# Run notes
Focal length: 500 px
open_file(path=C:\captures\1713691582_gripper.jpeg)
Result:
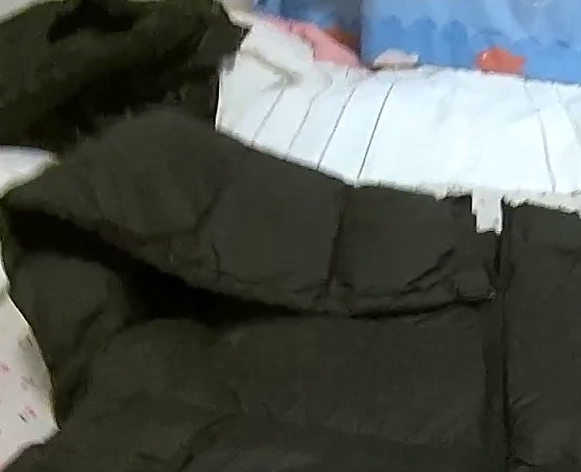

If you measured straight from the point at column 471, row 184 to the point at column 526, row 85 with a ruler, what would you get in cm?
37.8 centimeters

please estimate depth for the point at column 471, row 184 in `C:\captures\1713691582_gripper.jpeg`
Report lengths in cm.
58.6 centimeters

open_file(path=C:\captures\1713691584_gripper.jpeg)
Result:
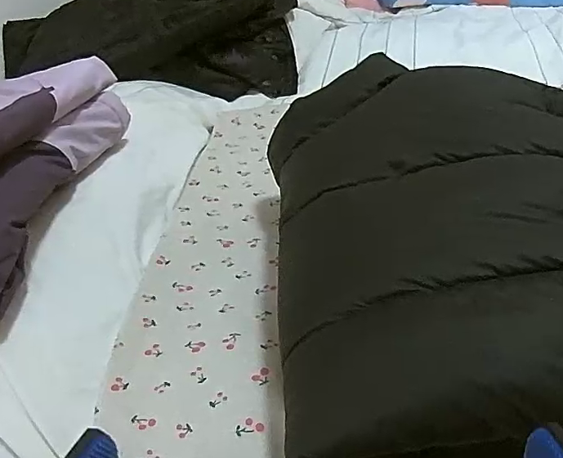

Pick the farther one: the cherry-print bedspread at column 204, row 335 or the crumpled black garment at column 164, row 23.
the crumpled black garment

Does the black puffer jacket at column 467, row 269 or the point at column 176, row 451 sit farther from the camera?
the point at column 176, row 451

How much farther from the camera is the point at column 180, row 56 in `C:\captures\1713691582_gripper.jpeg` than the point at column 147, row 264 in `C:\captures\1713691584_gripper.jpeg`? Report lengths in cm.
16.8 centimeters

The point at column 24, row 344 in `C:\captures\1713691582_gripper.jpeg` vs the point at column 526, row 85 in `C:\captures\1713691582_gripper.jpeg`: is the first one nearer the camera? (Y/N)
Y

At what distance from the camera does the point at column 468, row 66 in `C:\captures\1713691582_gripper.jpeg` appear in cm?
89.8 centimeters

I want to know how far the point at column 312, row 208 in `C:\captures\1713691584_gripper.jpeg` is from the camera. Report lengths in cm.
34.2 centimeters

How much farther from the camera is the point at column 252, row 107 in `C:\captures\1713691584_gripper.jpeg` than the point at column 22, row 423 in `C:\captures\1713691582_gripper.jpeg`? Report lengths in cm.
53.8 centimeters

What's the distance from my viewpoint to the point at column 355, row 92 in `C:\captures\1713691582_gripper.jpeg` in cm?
78.7 centimeters

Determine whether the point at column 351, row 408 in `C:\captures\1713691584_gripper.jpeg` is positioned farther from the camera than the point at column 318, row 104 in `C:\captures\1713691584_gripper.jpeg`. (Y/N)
N

